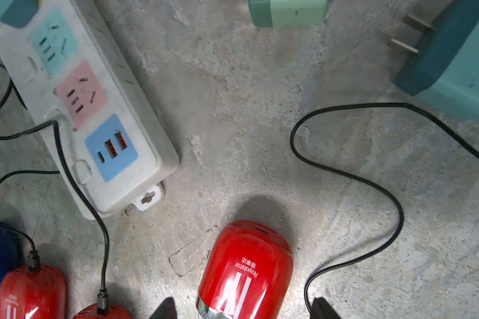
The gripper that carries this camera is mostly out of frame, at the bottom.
Operator: Before approaching the boxy teal wall adapter at (470, 57), how far must I move horizontally and vertically to be lined up? Use cm.
Robot: Right: 11.3 centimeters, up: 9.0 centimeters.
Operator: What is the projected distance from the fingertips to the boxy teal wall adapter at (470, 57) along the approach direction? Use cm.
Robot: 6.4 centimeters.
